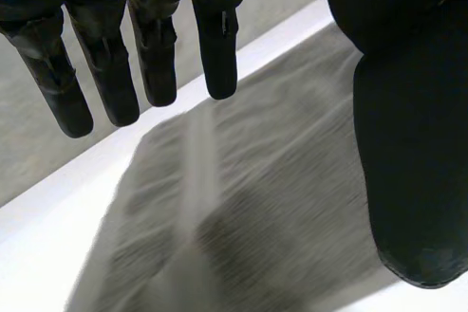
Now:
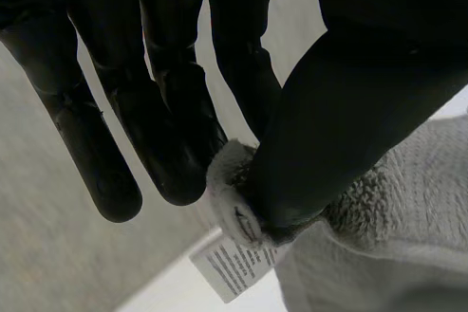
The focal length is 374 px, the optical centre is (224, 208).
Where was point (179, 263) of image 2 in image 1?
[58, 172]
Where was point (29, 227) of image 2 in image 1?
out of view
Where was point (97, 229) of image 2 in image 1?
out of view
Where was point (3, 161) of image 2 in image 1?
out of view
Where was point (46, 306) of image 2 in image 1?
out of view
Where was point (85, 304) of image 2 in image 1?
out of view
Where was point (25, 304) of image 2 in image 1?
out of view
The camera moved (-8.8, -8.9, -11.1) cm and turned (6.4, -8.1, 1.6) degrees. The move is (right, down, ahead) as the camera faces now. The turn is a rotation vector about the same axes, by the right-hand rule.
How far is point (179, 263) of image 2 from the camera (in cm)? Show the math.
In image 1: (58, 172)
Lens distortion: small
Corrected for the turn = (58, 172) rotated by (-6.4, 8.1, -1.6) degrees = (118, 218)
Disparity in x = 118 − 179 = -61 px
Pixels from centre = 118 − 224 = -106 px
Depth = (focal length × move right − pixels from centre × move ahead) / disparity = (374 × (-8.8) − (-106) × (-11.1)) / (-61) = (-3291.2 − 1176.6) / (-61) = -4467.8 / (-61) = 73.2 cm
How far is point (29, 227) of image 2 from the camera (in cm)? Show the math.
In image 1: out of view, so can't triangulate
Depth by eye ≈ 61.0 cm
